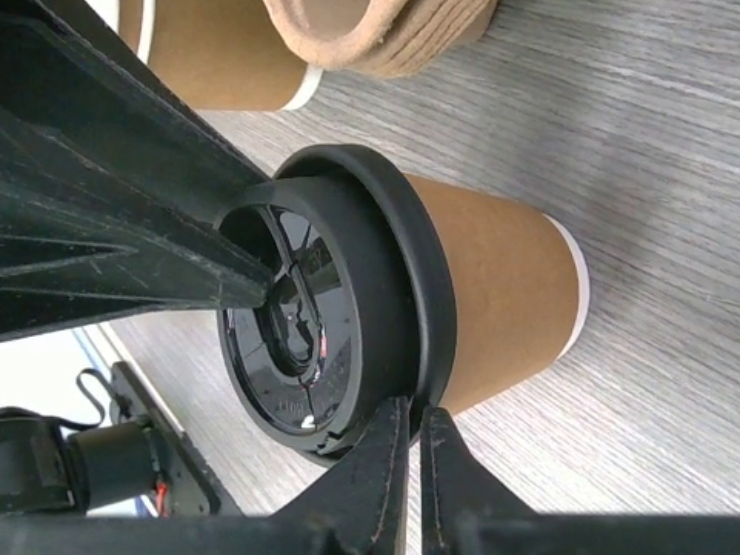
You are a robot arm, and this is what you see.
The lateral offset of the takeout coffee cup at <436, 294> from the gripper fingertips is 0.005 m right.
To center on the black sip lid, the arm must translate left.
